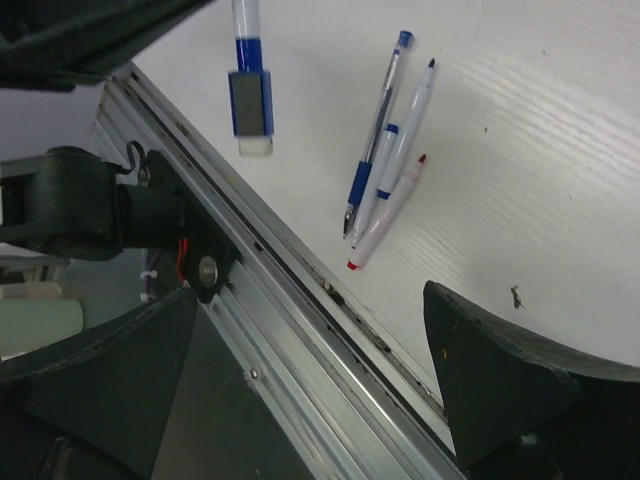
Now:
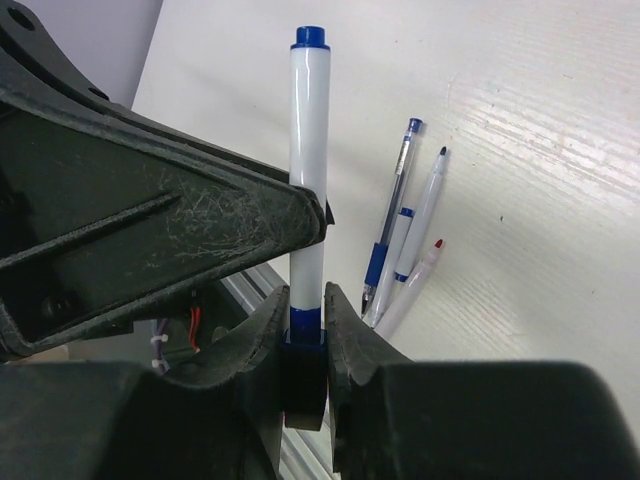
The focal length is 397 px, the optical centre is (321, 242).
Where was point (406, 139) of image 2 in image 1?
[395, 52]
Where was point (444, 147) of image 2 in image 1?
[433, 59]
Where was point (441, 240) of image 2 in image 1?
[425, 155]
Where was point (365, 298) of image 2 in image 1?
[347, 217]
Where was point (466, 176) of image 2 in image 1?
[453, 89]
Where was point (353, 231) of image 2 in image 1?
[339, 152]
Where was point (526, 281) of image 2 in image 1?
[505, 192]
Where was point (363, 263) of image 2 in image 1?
[347, 182]
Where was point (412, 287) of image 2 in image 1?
[394, 203]
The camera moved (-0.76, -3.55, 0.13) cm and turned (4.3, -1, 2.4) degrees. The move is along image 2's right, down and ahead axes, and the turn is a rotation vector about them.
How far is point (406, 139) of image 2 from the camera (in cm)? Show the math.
Match in image 1: (395, 52)
Lens distortion: small
With the camera's turn undone = (395, 52) rotated by (-4.3, 1, -2.4) degrees = (392, 84)
Disparity in y = 84 − 139 = -55 px
Pixels from centre = 84 − 242 = -158 px
Depth = (focal length × move down − pixels from centre × move ahead) / disparity = (397 × (-3.55) − (-158) × 0.13) / (-55) = (-1409.35 − (-20.54)) / (-55) = -1388.81 / (-55) = 25.3 cm
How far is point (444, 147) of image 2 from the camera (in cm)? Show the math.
Match in image 1: (433, 59)
Lens distortion: small
With the camera's turn undone = (433, 59) rotated by (-4.3, 1, -2.4) degrees = (430, 89)
Disparity in y = 89 − 147 = -58 px
Pixels from centre = 89 − 242 = -153 px
Depth = (focal length × move down − pixels from centre × move ahead) / disparity = (397 × (-3.55) − (-153) × 0.13) / (-58) = (-1409.35 − (-19.89)) / (-58) = -1389.46 / (-58) = 24.0 cm
